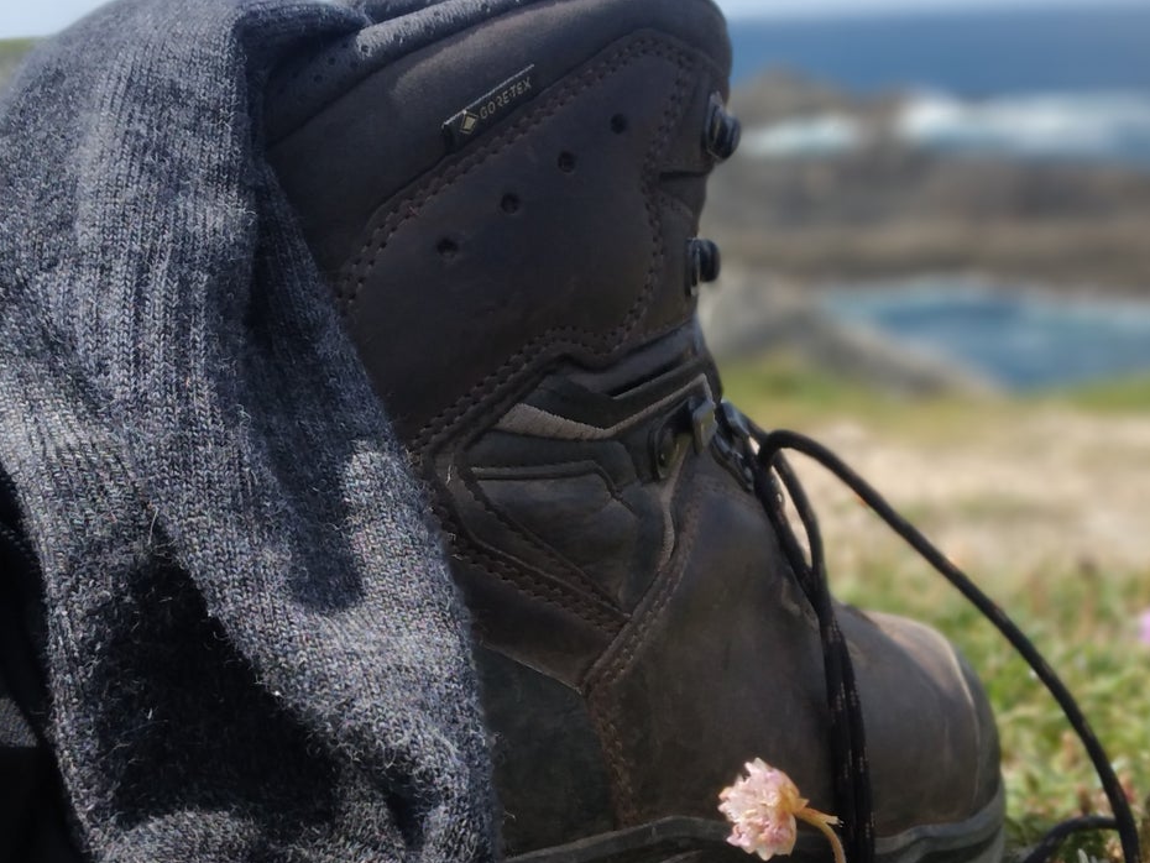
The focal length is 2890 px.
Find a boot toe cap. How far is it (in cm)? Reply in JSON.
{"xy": [921, 725], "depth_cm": 61.6}
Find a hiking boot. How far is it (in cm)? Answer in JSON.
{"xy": [609, 487], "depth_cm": 57.6}
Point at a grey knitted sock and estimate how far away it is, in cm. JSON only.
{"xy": [231, 560], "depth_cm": 53.2}
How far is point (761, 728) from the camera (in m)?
0.59
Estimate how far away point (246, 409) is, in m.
0.55
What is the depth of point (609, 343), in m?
0.58
